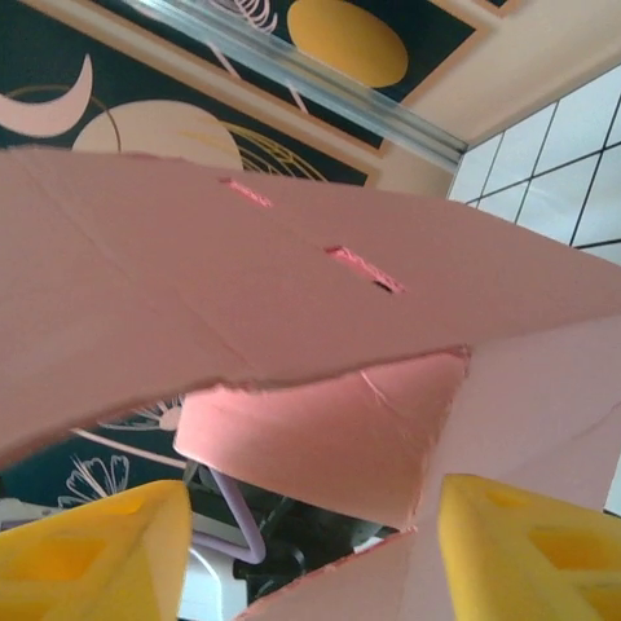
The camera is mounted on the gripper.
gap fingertips the paper box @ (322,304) = 3.8 centimetres
